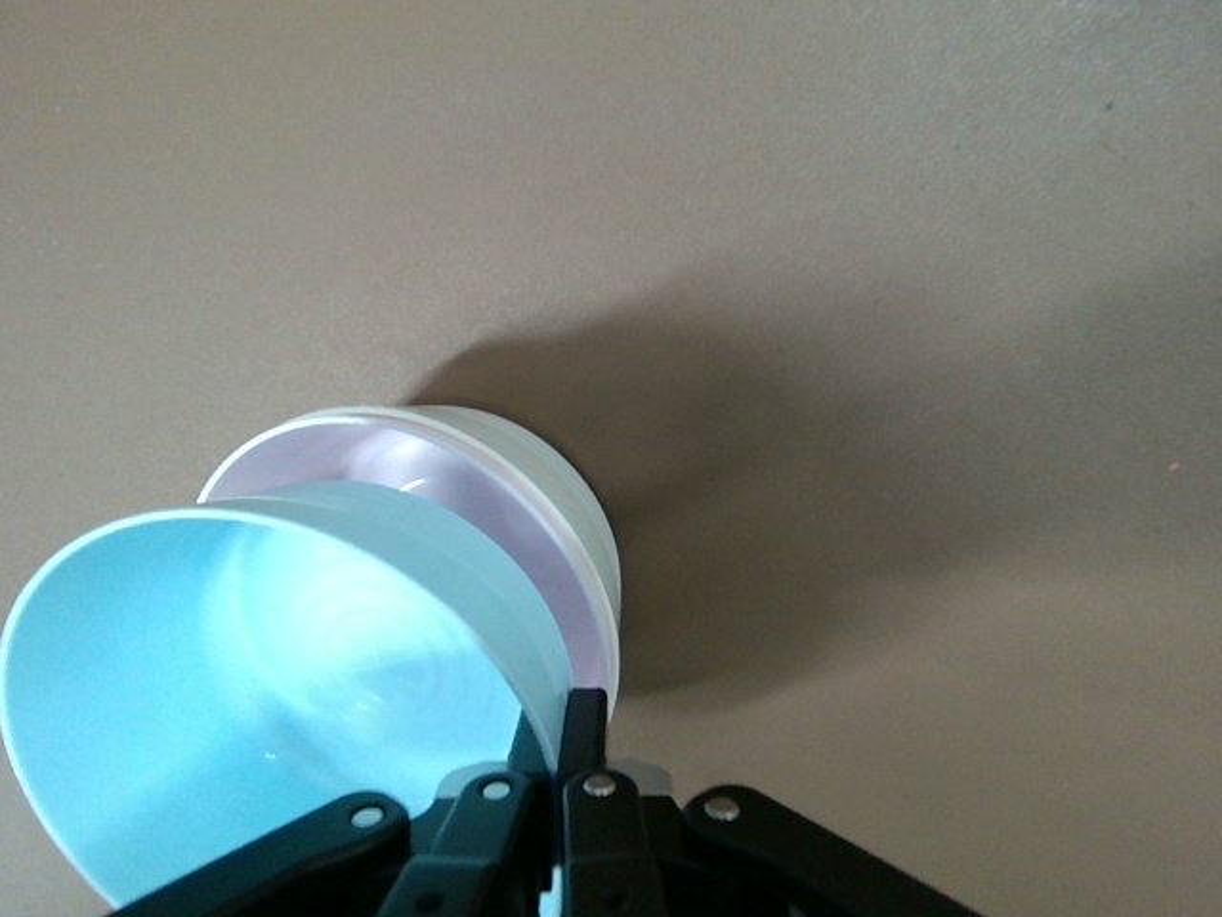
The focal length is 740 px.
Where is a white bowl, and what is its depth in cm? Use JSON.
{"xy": [552, 503], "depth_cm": 18.8}
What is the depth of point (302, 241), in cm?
20.5
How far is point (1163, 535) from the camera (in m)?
0.171
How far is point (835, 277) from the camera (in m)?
0.174
